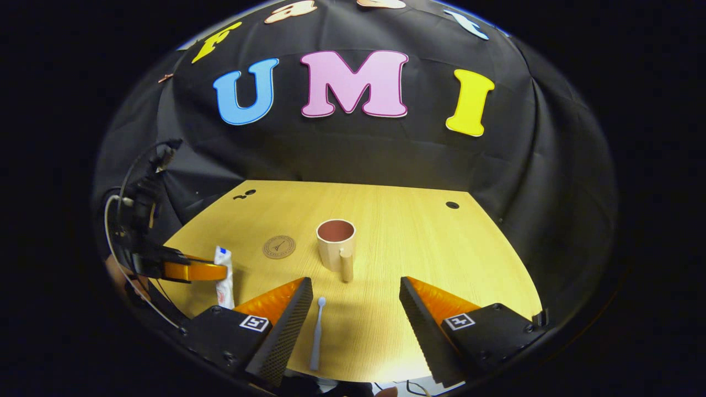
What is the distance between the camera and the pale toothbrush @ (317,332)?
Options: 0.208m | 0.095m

0.208m

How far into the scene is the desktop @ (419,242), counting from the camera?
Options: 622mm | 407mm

407mm

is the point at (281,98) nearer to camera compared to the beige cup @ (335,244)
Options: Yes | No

No

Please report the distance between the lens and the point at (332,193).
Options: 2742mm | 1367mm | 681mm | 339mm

681mm

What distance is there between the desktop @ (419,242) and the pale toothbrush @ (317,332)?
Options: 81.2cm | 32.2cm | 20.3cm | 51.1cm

32.2cm

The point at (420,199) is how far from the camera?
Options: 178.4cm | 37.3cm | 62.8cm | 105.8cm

62.8cm

